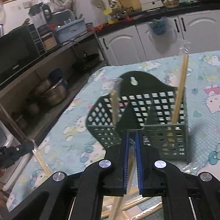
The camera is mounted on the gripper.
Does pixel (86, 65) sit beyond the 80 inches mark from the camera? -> No.
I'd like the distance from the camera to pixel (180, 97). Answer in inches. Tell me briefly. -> The depth of pixel (180, 97) is 8.6 inches.
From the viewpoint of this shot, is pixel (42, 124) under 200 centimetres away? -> Yes.
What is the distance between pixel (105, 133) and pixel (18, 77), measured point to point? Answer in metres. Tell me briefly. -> In the real scene, pixel (105, 133) and pixel (18, 77) are separated by 0.770 metres, point to point.
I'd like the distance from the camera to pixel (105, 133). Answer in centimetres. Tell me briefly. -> Pixel (105, 133) lies at roughly 26.8 centimetres from the camera.
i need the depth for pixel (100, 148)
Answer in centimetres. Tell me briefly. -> Relative to the camera, pixel (100, 148) sits at a depth of 36.1 centimetres.
